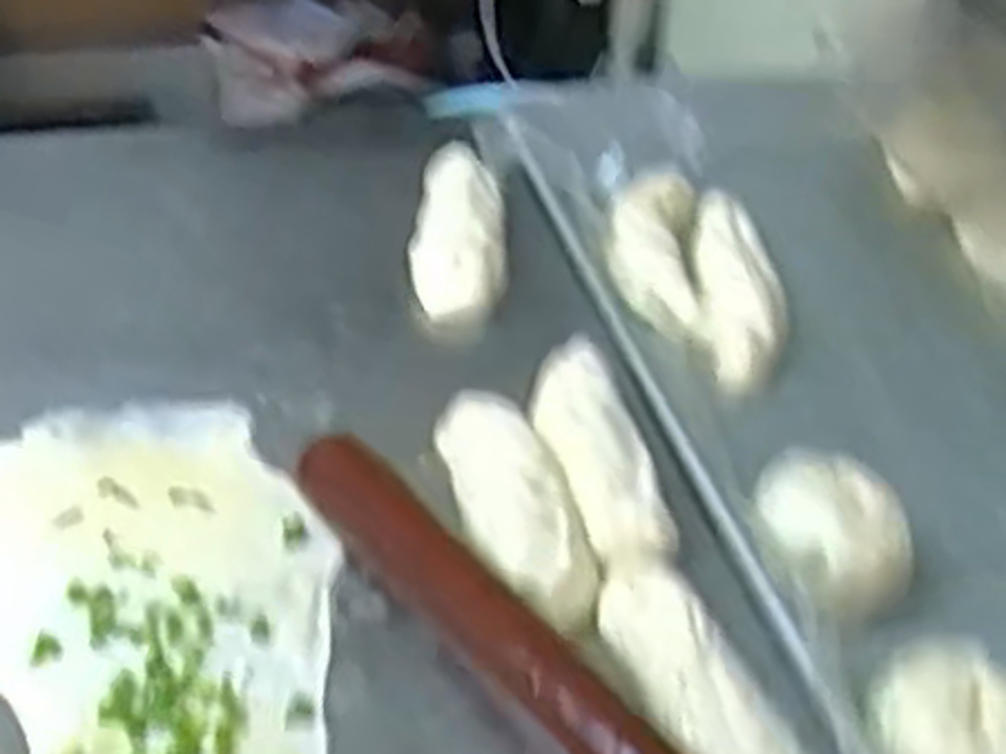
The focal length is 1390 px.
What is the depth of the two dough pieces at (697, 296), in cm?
84.5
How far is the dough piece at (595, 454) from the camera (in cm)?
70.6
